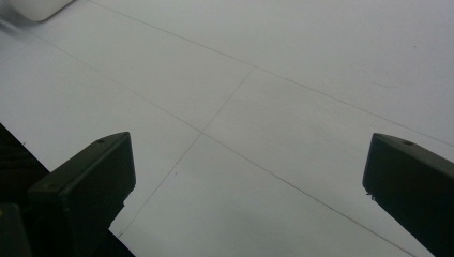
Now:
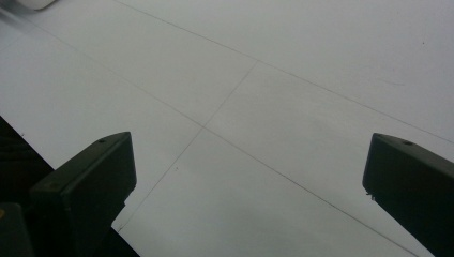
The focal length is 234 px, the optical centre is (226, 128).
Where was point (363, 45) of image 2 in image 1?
[357, 50]
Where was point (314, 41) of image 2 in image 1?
[308, 46]
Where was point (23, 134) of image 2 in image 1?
[24, 142]
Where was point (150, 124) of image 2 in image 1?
[149, 131]
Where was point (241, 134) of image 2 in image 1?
[239, 138]
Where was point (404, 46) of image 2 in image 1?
[396, 50]
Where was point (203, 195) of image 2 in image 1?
[202, 199]
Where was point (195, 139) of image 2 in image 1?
[193, 144]
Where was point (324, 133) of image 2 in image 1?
[321, 136]
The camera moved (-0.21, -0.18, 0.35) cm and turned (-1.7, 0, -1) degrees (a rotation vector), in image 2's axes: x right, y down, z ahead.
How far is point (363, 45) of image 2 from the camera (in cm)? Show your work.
Same point in image 1: (357, 50)
Lens distortion: small
With the camera's turn undone = (357, 50) rotated by (1.7, 0, 1) degrees = (360, 45)
Disparity in x = 360 - 363 = -3 px, too small to triangulate
Estimated depth ≈ 23.5 cm
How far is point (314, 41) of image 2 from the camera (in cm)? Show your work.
Same point in image 1: (308, 46)
Lens distortion: small
With the camera's turn undone = (308, 46) rotated by (1.7, 0, 1) degrees = (310, 40)
Disparity in x = 310 - 314 = -4 px, too small to triangulate
Estimated depth ≈ 24.6 cm
